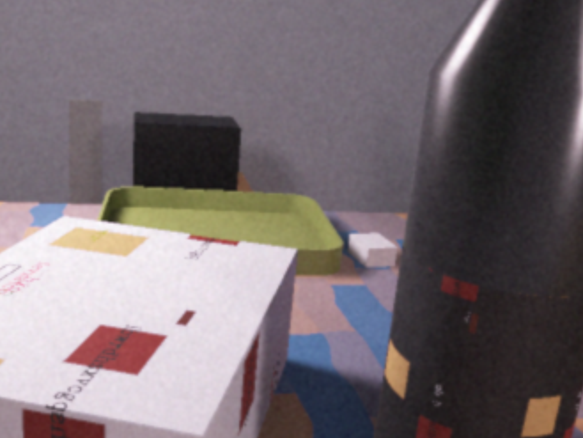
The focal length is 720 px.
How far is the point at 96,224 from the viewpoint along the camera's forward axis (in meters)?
0.527

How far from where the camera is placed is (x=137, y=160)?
2.102 metres

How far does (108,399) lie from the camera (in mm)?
303

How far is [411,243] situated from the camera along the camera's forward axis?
12.26 inches

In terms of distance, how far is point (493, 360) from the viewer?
0.291 m

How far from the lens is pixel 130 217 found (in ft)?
2.713

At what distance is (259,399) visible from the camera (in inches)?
16.70
